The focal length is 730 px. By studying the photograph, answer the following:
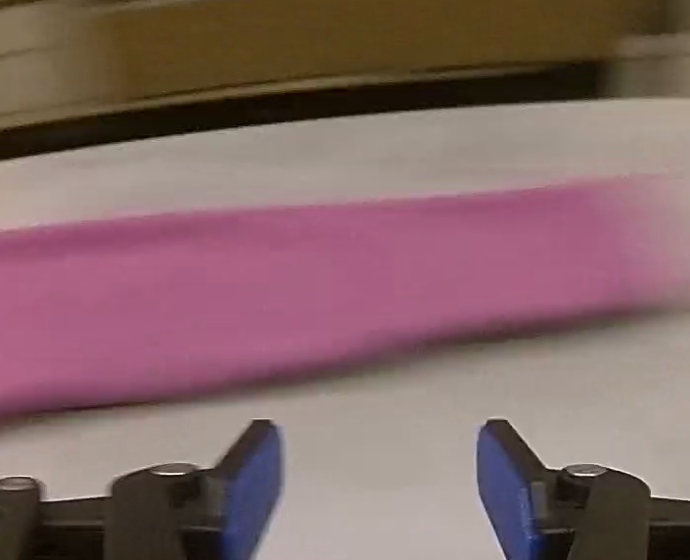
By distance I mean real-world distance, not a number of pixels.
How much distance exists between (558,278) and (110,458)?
0.240 m

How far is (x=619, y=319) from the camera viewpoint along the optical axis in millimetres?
350

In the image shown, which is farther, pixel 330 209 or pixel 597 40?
pixel 597 40

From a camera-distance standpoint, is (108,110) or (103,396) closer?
(103,396)

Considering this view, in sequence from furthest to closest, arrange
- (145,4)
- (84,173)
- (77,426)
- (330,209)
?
(145,4), (84,173), (330,209), (77,426)

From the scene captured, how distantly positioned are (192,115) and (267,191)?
1150 millimetres

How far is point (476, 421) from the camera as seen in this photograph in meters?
0.306

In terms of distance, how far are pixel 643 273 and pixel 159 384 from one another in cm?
25.7

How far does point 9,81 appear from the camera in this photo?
4.498 ft

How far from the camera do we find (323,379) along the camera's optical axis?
13.12 inches

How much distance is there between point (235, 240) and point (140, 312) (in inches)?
2.93

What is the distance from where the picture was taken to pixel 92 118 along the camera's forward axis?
152.2cm

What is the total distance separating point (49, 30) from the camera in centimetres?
131.8

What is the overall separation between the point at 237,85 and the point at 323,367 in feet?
3.798

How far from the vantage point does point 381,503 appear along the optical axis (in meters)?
0.276

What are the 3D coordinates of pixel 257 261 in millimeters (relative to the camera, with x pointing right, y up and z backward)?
(-48, 10, -402)

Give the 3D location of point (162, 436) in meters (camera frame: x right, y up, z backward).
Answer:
(-0.080, -0.068, -0.311)

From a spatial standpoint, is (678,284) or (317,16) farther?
(317,16)

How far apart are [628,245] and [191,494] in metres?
0.358

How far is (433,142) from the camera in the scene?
518mm

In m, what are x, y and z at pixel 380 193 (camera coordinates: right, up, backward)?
(0.022, 0.055, -0.463)

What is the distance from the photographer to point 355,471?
0.290m

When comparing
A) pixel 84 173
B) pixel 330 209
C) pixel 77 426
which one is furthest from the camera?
pixel 84 173
